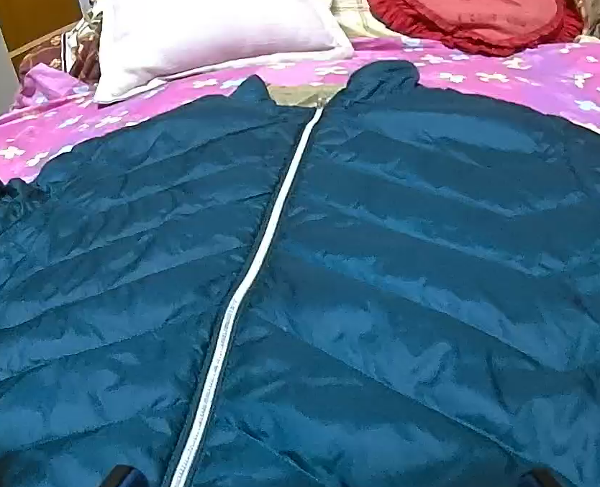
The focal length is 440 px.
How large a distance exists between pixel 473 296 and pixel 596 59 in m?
0.723

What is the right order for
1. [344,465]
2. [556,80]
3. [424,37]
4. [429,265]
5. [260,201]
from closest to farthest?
[344,465] → [429,265] → [260,201] → [556,80] → [424,37]

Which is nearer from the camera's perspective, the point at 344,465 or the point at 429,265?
the point at 344,465

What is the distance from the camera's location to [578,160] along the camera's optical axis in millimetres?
282

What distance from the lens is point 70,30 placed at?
82.7cm

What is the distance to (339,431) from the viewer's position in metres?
0.142

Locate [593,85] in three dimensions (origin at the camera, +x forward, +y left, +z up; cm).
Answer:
(51.1, -40.9, 25.7)

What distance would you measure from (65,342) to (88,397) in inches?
1.78

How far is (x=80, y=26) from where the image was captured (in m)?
0.820

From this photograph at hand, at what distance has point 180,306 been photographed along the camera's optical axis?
0.220 metres

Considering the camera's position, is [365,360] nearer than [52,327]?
Yes

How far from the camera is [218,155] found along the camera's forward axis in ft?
1.139

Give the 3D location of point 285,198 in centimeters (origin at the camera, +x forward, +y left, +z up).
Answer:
(29.4, 1.0, 3.0)

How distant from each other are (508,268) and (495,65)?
0.573m

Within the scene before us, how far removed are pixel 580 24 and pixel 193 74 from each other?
774mm

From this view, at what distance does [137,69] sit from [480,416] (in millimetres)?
698

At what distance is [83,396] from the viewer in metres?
0.175

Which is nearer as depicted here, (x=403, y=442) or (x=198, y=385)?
(x=403, y=442)

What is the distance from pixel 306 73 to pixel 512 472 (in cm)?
55.4

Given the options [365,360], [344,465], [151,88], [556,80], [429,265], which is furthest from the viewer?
[151,88]

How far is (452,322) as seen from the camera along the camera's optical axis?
0.176m

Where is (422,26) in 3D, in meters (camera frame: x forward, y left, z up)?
(0.780, -0.228, 0.445)

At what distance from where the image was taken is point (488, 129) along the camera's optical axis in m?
0.322
